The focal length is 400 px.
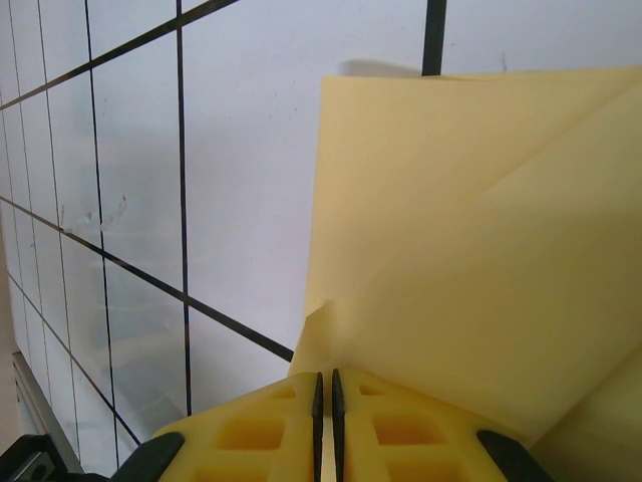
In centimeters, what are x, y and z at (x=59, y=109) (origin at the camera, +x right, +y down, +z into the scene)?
(-17.0, -8.8, 25.6)

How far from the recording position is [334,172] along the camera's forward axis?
92 mm

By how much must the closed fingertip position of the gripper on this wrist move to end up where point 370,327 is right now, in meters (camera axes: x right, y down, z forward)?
(0.009, -0.017, -0.008)

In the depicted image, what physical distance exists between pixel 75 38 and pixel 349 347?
0.770 ft

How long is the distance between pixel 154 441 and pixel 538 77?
0.270 feet

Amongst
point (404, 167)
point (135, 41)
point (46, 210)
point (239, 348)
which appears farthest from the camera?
point (46, 210)

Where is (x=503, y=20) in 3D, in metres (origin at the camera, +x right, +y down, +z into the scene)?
(0.029, -0.036, 0.063)

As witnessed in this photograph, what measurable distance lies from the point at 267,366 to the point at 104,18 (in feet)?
0.58

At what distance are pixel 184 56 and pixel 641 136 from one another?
0.436ft

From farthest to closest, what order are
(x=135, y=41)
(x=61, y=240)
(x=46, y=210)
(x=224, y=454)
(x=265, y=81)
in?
(x=46, y=210) > (x=61, y=240) > (x=135, y=41) > (x=265, y=81) > (x=224, y=454)

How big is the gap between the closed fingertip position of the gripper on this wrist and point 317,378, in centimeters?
0.9

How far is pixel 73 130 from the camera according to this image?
0.24m

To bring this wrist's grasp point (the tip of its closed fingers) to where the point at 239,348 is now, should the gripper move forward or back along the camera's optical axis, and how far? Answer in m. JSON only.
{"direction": "forward", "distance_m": 0.038}

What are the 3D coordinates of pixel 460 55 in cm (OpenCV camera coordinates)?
(2.5, -3.3, 6.9)

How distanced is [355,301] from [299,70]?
58 mm

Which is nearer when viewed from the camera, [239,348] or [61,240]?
[239,348]

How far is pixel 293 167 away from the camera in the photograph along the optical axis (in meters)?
0.10

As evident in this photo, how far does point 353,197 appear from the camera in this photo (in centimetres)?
8.8

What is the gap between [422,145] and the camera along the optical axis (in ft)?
0.25

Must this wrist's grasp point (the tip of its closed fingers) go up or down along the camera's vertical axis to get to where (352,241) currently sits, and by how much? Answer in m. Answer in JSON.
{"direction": "up", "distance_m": 0.035}

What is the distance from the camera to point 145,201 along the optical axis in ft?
0.57

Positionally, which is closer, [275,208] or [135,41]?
[275,208]

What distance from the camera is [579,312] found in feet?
0.19

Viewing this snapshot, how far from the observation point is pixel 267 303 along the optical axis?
0.12 metres

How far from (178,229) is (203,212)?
2.2cm

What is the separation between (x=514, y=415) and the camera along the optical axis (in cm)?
6.6

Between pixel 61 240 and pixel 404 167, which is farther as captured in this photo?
pixel 61 240
